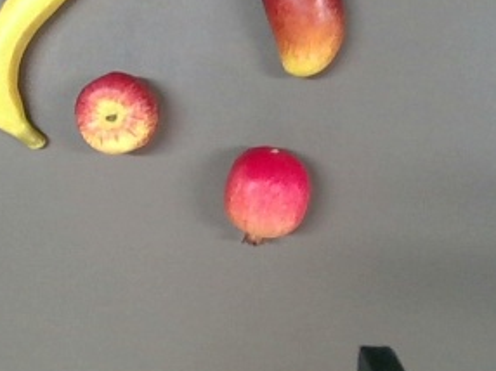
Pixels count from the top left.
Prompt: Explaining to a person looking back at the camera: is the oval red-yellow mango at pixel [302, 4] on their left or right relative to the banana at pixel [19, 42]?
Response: left

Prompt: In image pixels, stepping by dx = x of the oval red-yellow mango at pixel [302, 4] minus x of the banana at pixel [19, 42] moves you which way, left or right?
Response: right

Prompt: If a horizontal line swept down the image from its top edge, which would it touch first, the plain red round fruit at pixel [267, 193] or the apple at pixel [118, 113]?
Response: the apple

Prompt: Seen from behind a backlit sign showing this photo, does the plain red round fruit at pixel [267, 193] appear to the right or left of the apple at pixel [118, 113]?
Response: left

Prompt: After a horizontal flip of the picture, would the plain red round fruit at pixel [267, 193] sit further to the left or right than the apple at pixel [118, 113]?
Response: left

